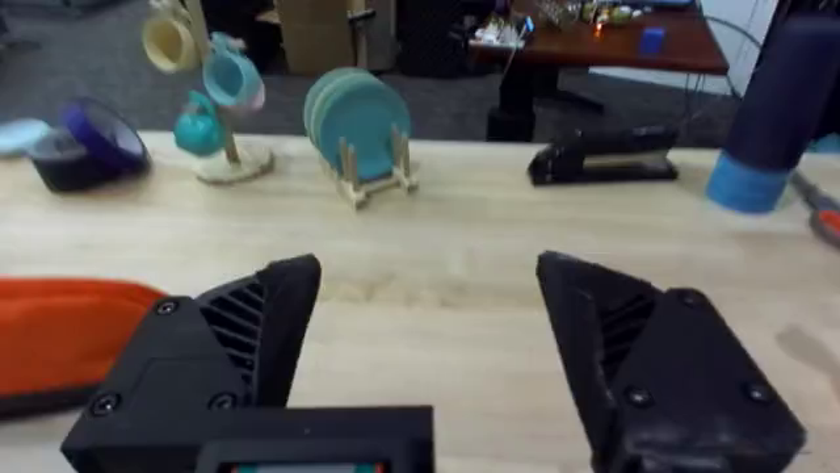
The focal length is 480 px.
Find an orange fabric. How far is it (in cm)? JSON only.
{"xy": [68, 317], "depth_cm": 33.0}
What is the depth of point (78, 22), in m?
4.36
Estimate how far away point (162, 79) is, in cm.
325.4
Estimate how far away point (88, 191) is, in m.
0.59
